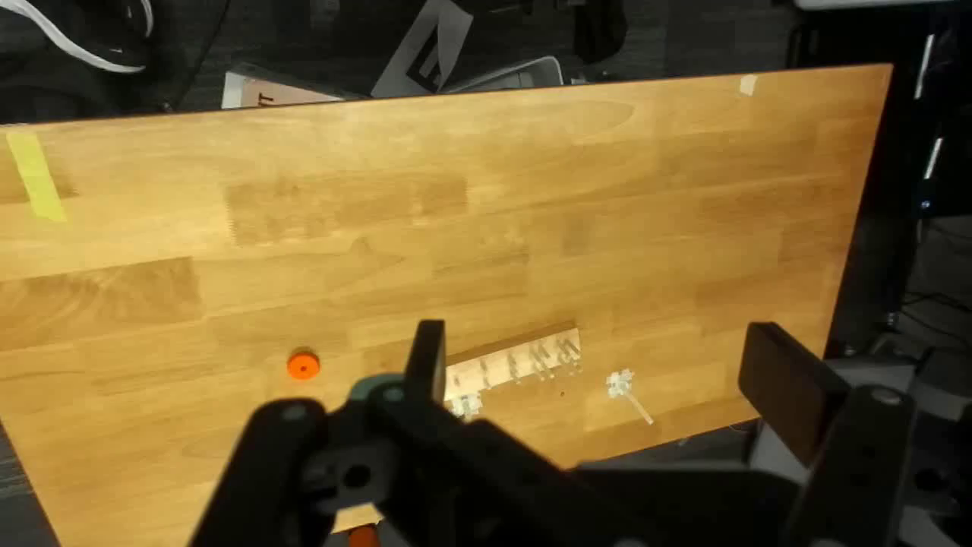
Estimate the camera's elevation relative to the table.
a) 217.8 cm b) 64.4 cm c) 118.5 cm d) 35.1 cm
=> b
